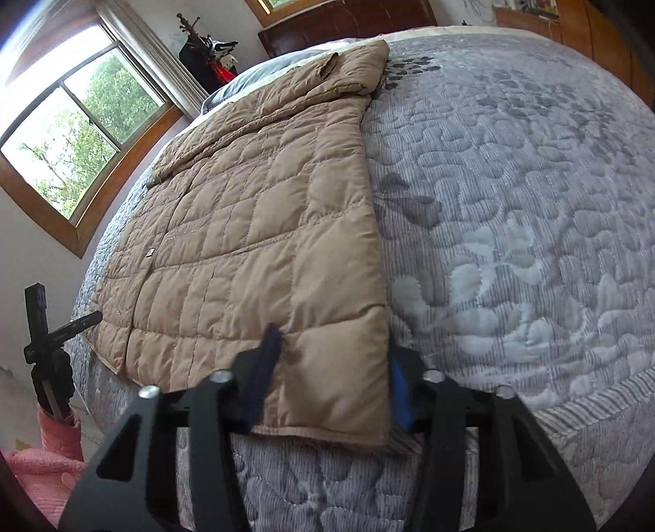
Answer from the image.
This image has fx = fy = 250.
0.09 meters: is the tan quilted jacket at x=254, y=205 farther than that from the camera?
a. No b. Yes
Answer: b
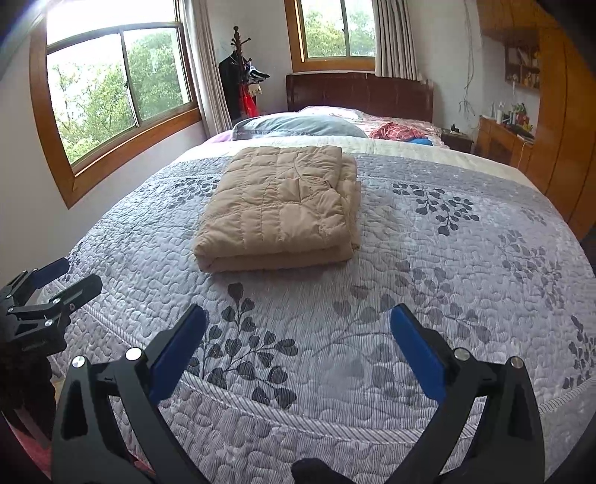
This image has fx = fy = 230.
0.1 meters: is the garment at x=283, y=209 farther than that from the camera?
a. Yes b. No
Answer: a
